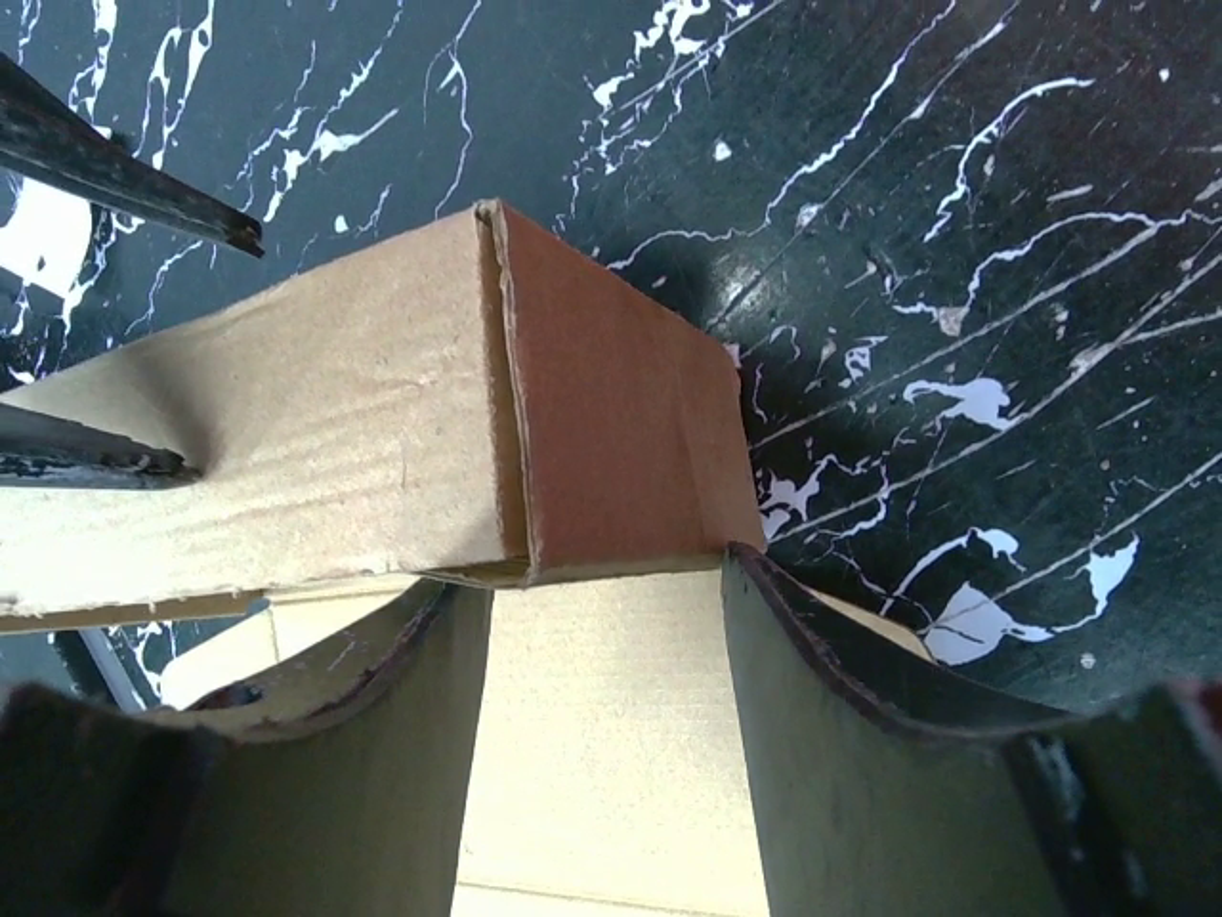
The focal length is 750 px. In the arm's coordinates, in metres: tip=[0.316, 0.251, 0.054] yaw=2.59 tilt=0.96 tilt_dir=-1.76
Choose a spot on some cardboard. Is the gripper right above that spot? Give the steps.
Cardboard: at (455, 402)
Spot straight below the gripper: (689, 543)
Gap right in the picture: about 0.002 m
Gap up in the picture: about 0.028 m
Picture right, in the arm's axes = (cos(yaw), sin(yaw)) = (cos(2.59), sin(2.59)) = (-0.852, 0.524)
Picture up, in the arm's axes = (-sin(yaw), cos(yaw)) = (-0.524, -0.852)
Move = gap right * picture right + gap up * picture up = 0.002 * (-0.852, 0.524) + 0.028 * (-0.524, -0.852) = (-0.016, -0.023) m
Goal = tip + move = (0.316, 0.251) + (-0.016, -0.023) = (0.300, 0.228) m
Length of the move = sqrt((-0.016)^2 + (-0.023)^2) = 0.028 m
Lined up (within 0.02 m)? 0.028 >= 0.02, so no
